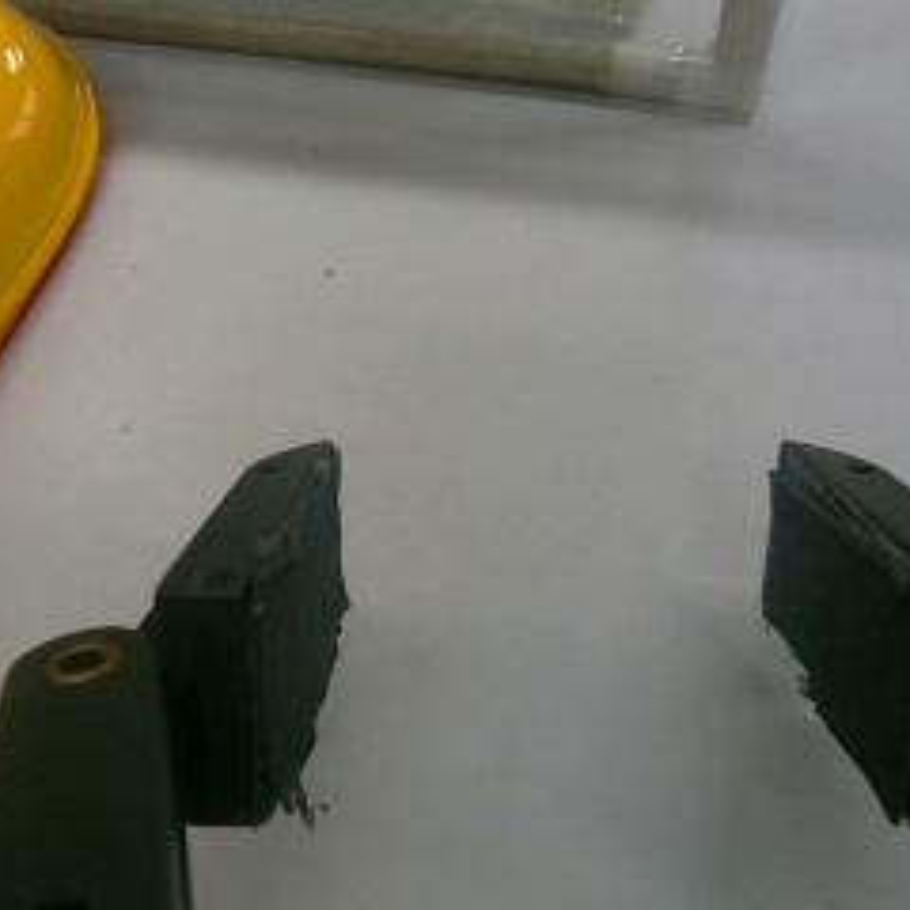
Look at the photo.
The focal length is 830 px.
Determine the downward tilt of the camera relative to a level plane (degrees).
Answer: 56
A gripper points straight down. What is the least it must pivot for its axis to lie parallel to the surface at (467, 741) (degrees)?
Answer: 90
